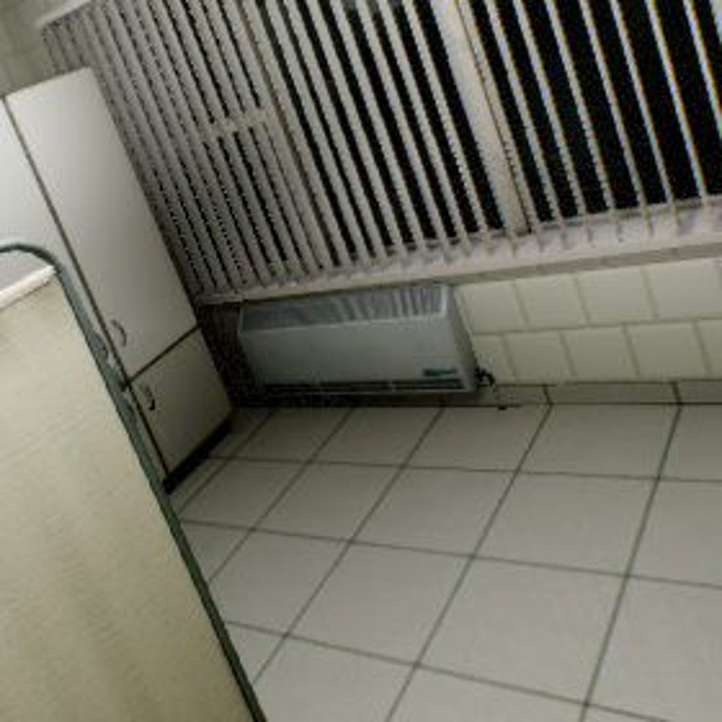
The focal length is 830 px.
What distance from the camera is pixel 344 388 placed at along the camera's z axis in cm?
426

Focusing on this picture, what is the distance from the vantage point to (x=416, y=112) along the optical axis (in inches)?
130

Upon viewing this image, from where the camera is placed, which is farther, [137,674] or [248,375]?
[248,375]

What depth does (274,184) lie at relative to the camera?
378 cm

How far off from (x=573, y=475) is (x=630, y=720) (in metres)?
1.09

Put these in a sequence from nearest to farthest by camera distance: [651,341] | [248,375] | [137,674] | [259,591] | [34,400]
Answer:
1. [34,400]
2. [137,674]
3. [259,591]
4. [651,341]
5. [248,375]

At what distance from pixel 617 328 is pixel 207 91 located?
80.5 inches

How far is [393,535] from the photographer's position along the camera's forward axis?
3418 mm

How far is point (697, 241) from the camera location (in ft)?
10.5

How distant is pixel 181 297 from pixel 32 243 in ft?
9.32

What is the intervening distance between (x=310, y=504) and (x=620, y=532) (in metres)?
1.25

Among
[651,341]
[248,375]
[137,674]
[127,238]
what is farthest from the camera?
[248,375]

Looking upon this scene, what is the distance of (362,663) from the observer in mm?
2875

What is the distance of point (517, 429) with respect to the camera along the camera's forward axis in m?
3.83

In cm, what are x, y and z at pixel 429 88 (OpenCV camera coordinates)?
(28, -119, 357)

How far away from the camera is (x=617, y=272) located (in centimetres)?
348

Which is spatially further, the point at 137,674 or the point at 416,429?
the point at 416,429

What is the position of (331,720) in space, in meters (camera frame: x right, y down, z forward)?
(-0.13, 1.05, 2.71)

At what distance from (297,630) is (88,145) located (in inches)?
91.9

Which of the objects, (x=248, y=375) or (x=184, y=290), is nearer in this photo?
(x=184, y=290)

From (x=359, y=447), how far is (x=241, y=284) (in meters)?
1.02

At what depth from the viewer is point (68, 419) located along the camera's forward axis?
1536 millimetres

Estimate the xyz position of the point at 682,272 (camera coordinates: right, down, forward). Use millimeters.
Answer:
(1146, -365, 3377)
